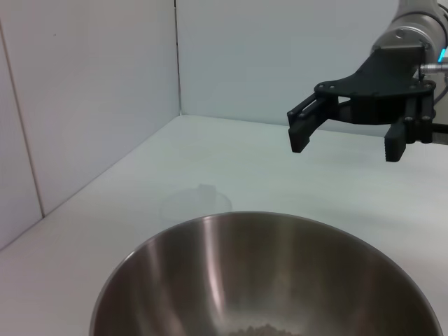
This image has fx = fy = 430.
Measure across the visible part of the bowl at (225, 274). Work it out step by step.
Physical size ≈ 20.9 cm
Edge pixels: (112, 274), (406, 274)
Size in the image = 406 - 112 = 294 px
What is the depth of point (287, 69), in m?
0.76
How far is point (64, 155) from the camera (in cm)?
55.0
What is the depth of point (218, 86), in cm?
81.8
